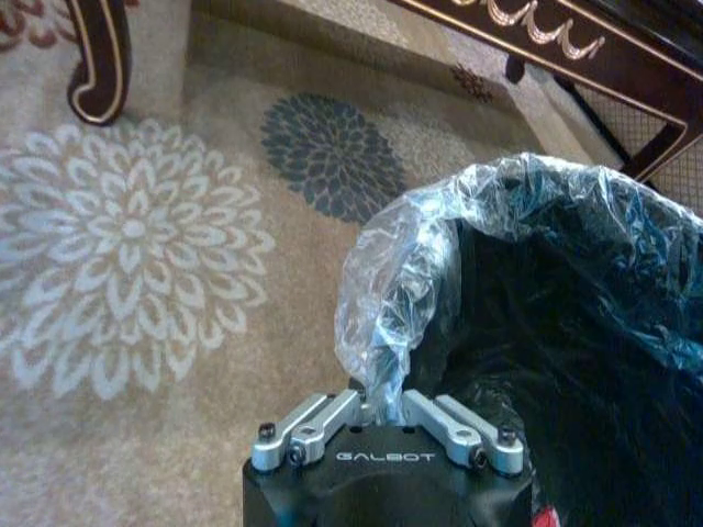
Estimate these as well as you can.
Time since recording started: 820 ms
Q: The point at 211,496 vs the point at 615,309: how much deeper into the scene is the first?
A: 21.1 centimeters
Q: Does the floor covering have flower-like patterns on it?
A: Yes, it does.
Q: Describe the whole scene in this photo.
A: A black robotic gripper with silver fingers is at the edge of a bin lined with a clear plastic bag. The bin stands on a beige carpet with large floral patterns in white and grey. Dark wooden furniture with gold trim is visible near the top.
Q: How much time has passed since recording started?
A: 820 ms
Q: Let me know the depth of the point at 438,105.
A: 123.0 centimeters
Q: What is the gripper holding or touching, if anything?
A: It seems to be at the plastic liner.
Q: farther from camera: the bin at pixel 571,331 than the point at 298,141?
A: no
